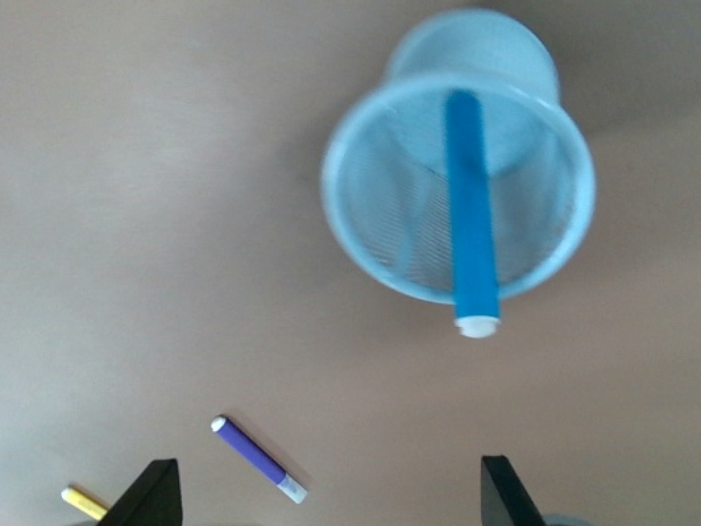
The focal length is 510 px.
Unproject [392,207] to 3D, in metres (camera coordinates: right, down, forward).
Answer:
(0.019, -0.025, 0.237)

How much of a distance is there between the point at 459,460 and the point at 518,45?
13.67 inches

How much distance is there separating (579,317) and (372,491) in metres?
0.296

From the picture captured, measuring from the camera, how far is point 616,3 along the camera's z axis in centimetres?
21.1

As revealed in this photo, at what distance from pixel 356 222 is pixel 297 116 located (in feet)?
0.336

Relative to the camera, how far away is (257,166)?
0.309 m

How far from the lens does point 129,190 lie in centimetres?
34.8

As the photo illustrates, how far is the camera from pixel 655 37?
214 mm

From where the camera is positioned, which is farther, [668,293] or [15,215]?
[15,215]

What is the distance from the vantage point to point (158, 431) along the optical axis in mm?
539

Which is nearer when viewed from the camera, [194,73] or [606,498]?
[194,73]

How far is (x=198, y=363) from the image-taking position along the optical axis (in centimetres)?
44.5

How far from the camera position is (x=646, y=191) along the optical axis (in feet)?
0.830

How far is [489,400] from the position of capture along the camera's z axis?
374 millimetres

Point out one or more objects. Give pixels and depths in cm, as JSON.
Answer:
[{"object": "blue marker", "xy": [471, 214], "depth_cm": 19.8}]

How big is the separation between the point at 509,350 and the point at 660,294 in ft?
0.324

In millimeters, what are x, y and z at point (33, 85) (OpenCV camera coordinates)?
(-193, -108, 318)

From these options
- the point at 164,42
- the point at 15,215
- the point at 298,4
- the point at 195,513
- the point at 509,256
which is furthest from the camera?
the point at 195,513
